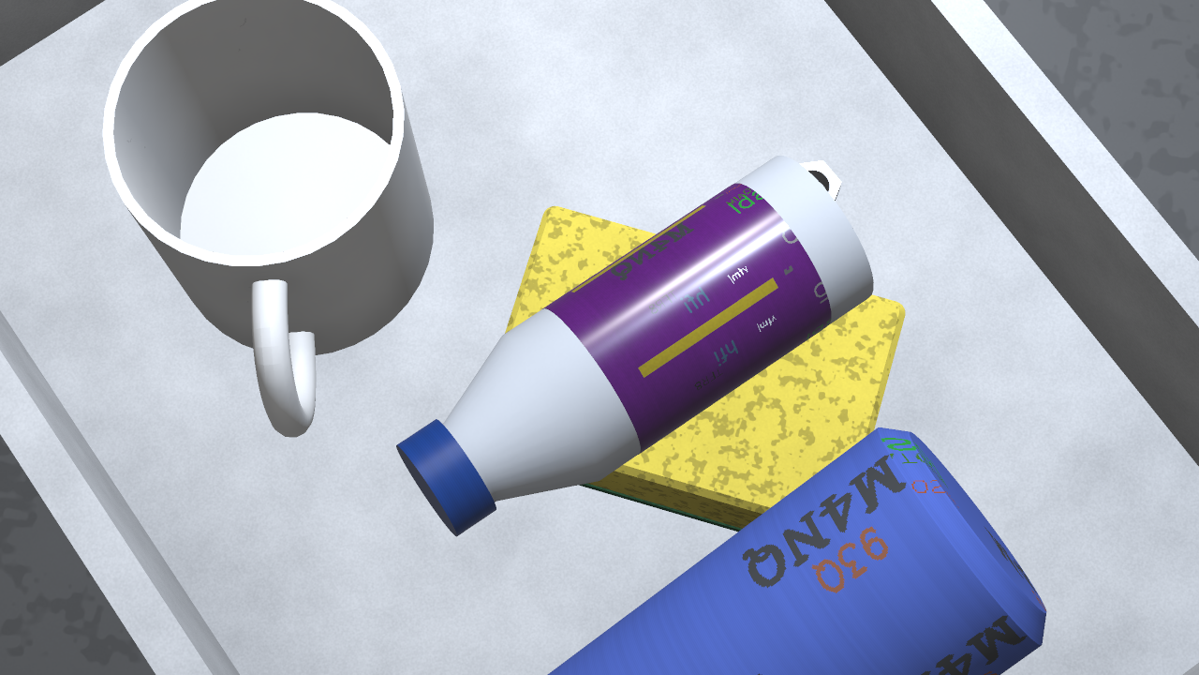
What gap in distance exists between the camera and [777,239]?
0.573m

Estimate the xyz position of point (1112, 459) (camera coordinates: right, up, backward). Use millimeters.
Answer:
(158, -38, -647)

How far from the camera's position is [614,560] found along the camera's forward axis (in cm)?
64.0

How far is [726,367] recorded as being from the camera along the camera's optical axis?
0.574 metres

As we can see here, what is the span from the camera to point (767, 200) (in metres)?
0.579

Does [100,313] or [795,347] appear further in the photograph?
[100,313]

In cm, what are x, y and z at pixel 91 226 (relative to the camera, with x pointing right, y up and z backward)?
(-16.2, 3.5, -67.0)

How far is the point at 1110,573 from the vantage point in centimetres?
63.7

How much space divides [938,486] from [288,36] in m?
0.232

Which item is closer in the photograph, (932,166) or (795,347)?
(795,347)

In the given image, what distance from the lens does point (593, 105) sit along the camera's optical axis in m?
0.679

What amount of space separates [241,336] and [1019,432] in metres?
0.242

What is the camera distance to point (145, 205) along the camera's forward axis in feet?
1.991

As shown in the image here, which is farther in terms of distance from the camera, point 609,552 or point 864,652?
point 609,552

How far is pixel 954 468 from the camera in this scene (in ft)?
2.121

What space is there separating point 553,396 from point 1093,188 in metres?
0.167

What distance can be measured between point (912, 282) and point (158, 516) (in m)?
0.246
